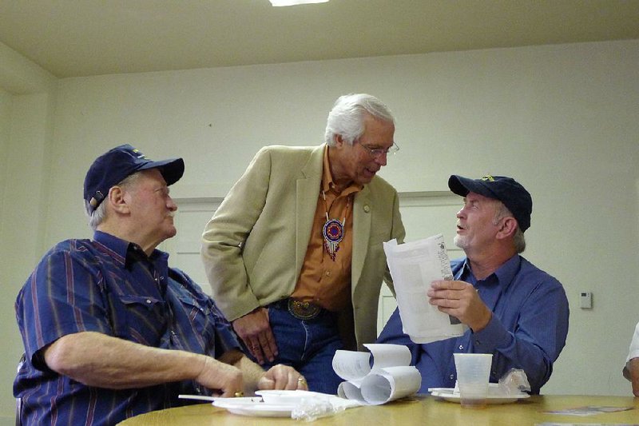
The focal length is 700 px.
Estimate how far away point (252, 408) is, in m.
1.275
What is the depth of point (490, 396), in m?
1.607
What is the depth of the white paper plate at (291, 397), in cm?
142.7
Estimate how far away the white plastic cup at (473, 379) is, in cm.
154.7
